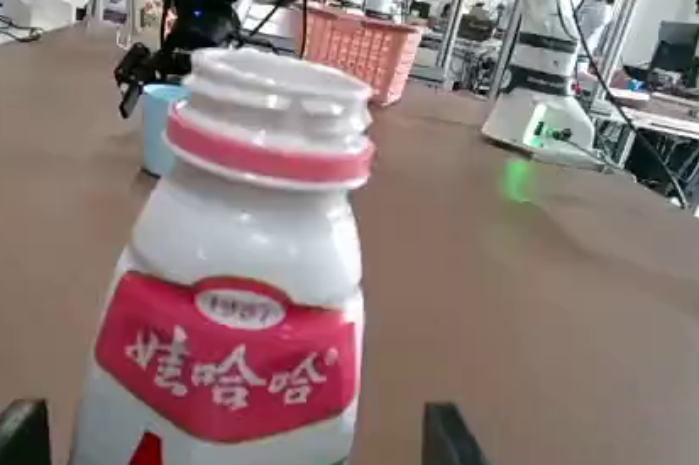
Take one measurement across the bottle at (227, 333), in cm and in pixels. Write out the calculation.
Real span: about 5.1 cm
Endpoints: (103, 313), (360, 355)
Apparent span = sqrt((360 - 103)^2 + (355 - 313)^2) = 260 px
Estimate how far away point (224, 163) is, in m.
0.11
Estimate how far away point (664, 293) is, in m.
0.63
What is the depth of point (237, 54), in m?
0.13
